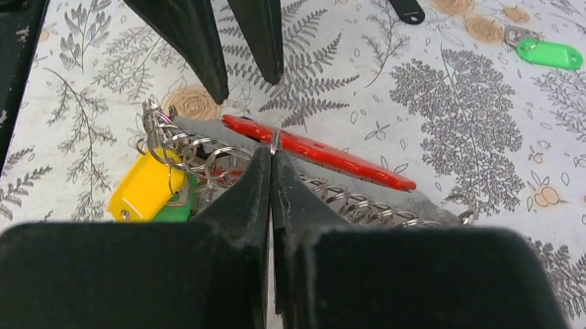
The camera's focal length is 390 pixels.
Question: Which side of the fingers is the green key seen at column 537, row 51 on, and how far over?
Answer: 20.0 centimeters to the right.

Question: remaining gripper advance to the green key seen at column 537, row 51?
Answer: 13.9 centimeters.

